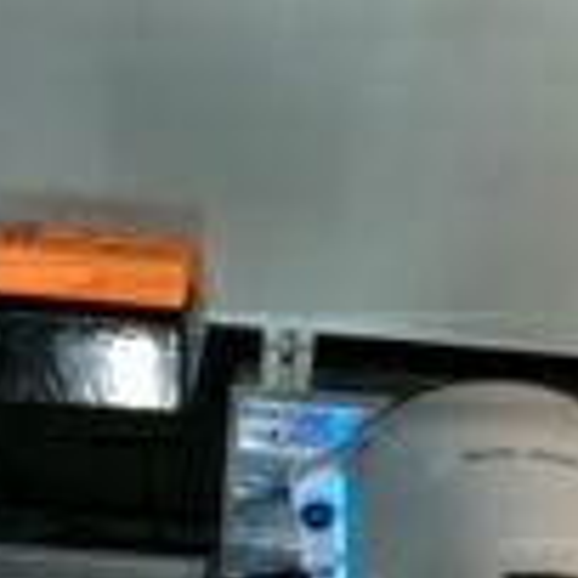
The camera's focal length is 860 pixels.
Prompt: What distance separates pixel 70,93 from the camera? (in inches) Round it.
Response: 9 in.

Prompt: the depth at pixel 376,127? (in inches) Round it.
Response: About 9 in from the camera.

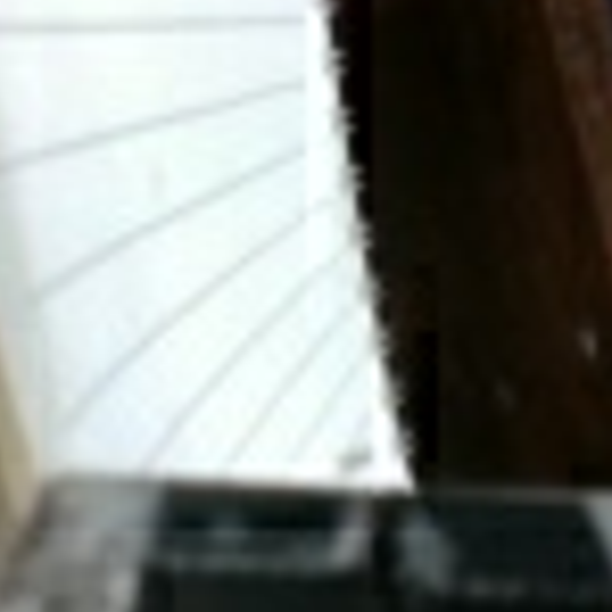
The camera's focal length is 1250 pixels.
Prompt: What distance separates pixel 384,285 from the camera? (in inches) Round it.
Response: 15 in.

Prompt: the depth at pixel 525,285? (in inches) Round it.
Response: About 12 in from the camera.

